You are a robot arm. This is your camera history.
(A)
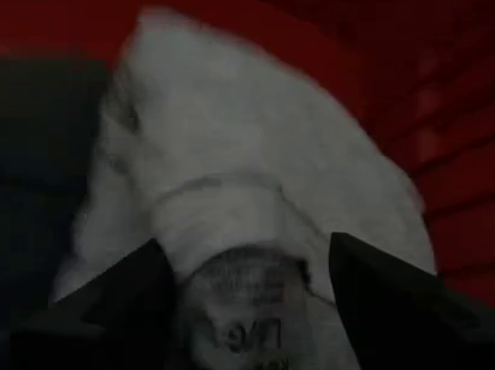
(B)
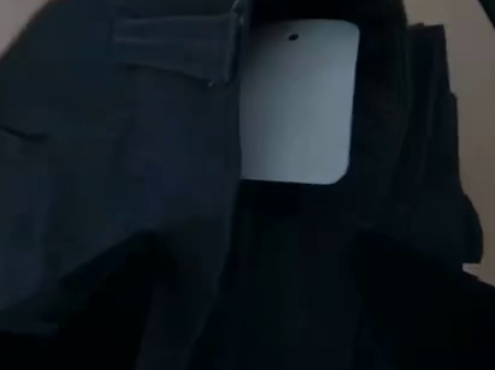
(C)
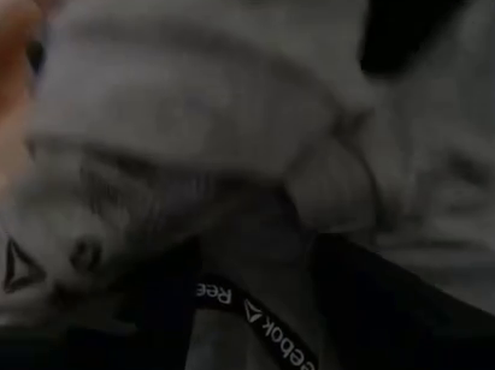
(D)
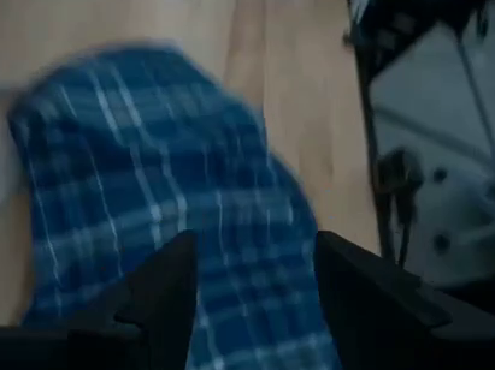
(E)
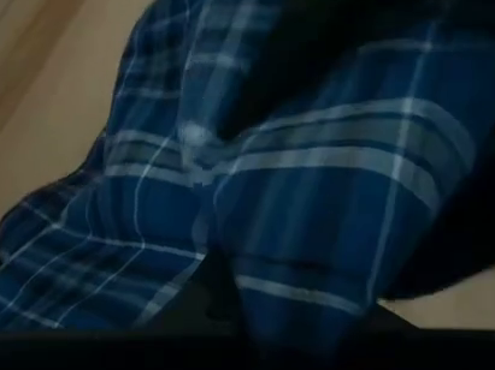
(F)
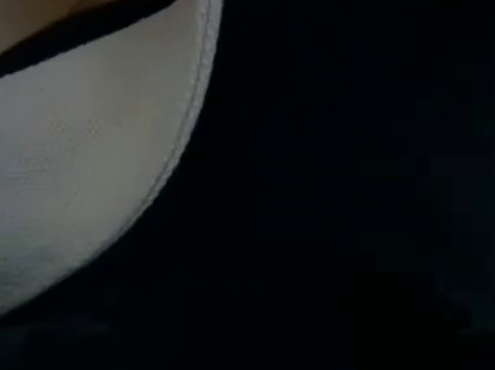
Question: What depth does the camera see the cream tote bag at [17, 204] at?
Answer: 8.8cm.

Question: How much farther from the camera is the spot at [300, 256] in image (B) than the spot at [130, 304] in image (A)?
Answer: 7.4cm.

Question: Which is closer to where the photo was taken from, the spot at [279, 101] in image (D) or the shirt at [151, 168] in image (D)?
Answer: The shirt at [151, 168] in image (D).

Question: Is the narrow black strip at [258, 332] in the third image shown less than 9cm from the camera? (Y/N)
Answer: N.

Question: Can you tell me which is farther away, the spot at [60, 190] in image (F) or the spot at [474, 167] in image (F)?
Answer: The spot at [474, 167] in image (F).

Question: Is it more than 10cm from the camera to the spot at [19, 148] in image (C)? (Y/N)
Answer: Y.

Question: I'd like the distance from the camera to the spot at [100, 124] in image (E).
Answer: 28.5cm.

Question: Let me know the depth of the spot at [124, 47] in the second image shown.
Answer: 14.6cm.

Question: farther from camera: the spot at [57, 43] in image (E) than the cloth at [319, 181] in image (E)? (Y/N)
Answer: Y.

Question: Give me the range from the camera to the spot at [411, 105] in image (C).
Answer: 12.5cm.

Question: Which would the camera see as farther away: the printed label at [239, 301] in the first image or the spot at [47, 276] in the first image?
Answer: The spot at [47, 276] in the first image.

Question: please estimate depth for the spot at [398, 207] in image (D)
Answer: 44.0cm.

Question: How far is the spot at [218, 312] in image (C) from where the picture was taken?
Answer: 11.0cm.

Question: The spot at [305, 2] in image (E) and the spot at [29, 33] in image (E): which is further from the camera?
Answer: The spot at [29, 33] in image (E).

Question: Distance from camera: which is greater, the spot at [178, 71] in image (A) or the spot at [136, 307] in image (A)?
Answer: The spot at [178, 71] in image (A).

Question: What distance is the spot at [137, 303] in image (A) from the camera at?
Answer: 6.7cm.

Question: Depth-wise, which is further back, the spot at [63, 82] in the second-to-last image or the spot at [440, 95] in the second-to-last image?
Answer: The spot at [63, 82] in the second-to-last image.

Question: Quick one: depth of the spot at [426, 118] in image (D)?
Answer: 220.9cm.

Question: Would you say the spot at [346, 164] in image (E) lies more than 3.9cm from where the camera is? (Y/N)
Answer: Y.

